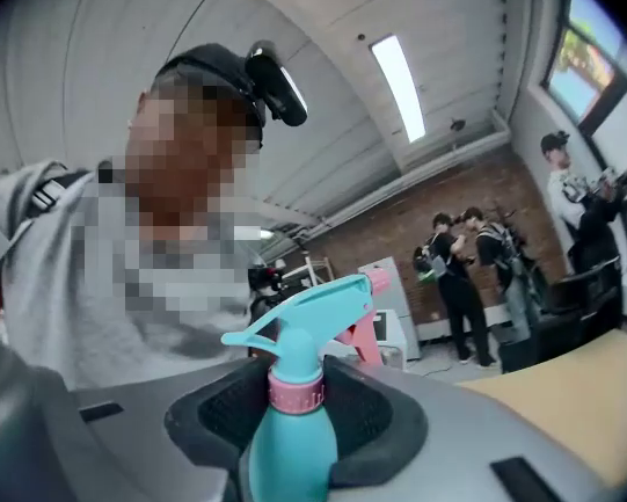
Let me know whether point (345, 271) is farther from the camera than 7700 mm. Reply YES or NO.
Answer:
NO
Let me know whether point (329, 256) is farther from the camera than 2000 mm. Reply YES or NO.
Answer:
YES
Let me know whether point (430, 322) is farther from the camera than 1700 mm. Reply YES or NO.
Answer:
YES
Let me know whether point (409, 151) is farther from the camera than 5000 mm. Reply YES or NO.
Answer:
NO
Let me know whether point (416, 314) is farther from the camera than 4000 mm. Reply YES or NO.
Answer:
NO
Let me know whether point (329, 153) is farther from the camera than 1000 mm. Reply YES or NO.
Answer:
YES
